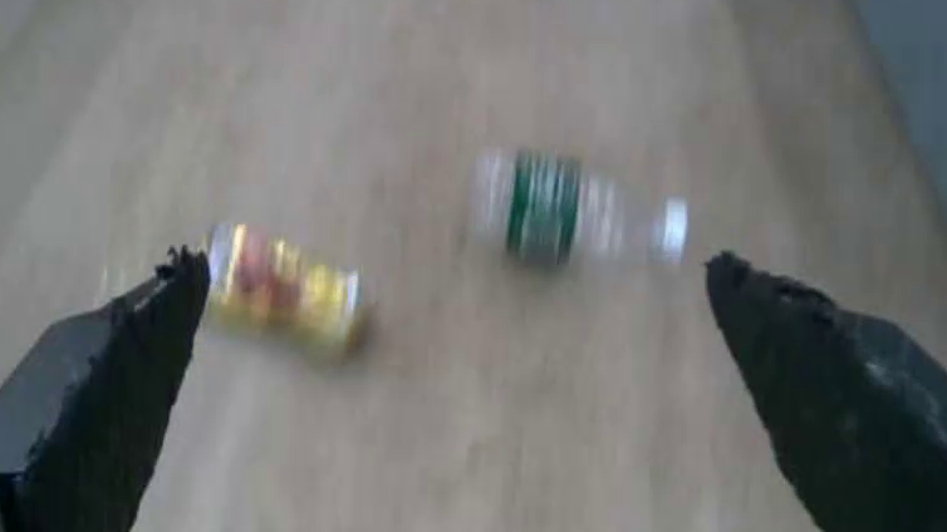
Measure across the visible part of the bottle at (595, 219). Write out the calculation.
Actual size ≈ 17.8 cm
Endpoints: (471, 196), (686, 236)
Apparent size = √((686 - 471)² + (236 - 196)²) = 219 px
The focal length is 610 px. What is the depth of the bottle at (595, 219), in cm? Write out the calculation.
Distance = focal length × actual size / apparent size = 610 × 17.8 / 219 = 49.6 cm
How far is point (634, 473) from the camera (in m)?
0.424
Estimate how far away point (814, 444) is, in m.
0.096
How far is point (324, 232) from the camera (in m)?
0.587
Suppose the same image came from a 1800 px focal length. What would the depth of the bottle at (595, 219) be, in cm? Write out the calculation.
Distance = focal length × actual size / apparent size = 1800 × 17.8 / 219 = 146.3 cm
